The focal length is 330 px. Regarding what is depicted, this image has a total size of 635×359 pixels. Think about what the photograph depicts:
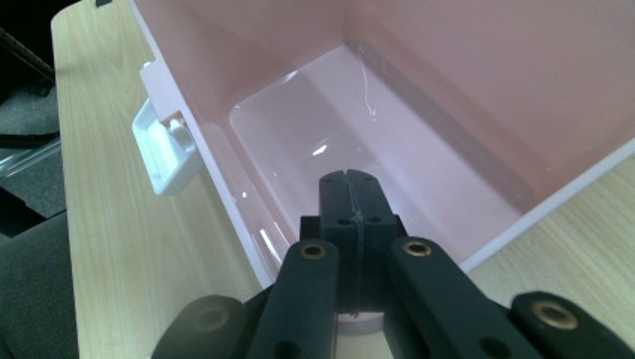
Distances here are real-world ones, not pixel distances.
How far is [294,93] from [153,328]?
199mm

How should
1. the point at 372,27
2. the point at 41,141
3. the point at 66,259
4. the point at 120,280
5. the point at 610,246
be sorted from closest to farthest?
the point at 610,246, the point at 120,280, the point at 372,27, the point at 66,259, the point at 41,141

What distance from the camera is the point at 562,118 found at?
0.580 ft

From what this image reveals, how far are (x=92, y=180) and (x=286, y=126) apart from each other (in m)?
0.17

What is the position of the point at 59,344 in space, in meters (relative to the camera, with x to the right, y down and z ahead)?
(-0.244, 0.157, 0.307)

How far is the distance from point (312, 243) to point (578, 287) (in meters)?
0.19

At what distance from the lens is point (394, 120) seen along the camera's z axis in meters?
0.24

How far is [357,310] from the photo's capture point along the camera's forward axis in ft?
0.26

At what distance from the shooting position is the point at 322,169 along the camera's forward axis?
0.24 m

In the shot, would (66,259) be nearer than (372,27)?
No

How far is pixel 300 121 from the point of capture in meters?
0.26

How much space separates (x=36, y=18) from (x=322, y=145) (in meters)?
1.33

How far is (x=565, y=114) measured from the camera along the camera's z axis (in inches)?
6.87

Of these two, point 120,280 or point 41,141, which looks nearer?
point 120,280

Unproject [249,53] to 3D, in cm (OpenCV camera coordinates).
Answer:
(-5.2, -9.7, 24.9)

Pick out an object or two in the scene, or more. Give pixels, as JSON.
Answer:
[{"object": "white latch", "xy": [165, 153]}]

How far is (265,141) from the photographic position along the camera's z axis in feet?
0.84

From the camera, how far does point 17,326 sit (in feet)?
0.98
